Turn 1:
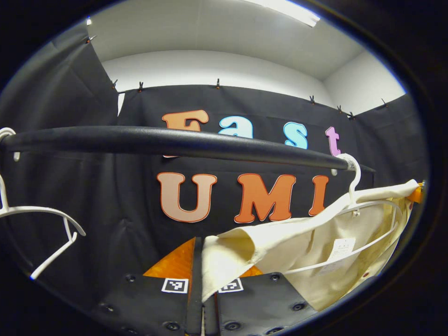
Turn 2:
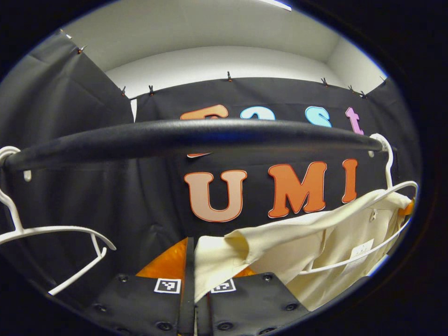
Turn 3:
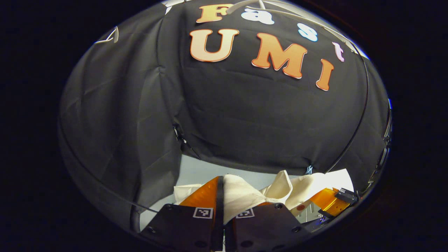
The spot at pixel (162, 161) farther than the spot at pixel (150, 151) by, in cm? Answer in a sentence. The spot at pixel (162, 161) is farther by 11.6 centimeters.
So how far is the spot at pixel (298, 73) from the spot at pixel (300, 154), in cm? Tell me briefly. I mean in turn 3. Looks like 81.4 centimeters.
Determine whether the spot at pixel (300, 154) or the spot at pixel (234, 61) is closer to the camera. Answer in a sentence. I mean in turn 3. It's the spot at pixel (234, 61).
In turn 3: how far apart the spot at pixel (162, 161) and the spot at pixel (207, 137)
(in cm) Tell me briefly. About 48.5 centimeters.
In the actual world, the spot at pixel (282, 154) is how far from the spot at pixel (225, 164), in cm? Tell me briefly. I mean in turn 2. Roughly 29.2 centimeters in a straight line.
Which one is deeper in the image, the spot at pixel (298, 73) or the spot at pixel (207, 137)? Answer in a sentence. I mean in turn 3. The more distant is the spot at pixel (207, 137).
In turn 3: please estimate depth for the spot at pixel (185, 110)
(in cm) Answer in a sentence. It's 89.6 centimeters away.
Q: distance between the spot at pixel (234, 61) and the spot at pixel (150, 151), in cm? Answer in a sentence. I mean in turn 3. I'd say 90.9 centimeters.
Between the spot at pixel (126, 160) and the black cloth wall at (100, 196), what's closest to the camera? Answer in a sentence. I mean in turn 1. The black cloth wall at (100, 196) is closer to the camera.
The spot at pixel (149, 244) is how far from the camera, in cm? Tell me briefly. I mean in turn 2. Depth: 64.4 centimeters.
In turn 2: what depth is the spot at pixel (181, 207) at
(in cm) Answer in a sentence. The camera is 76.1 centimeters from the spot at pixel (181, 207).
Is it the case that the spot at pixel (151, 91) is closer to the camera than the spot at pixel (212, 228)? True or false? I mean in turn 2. False.
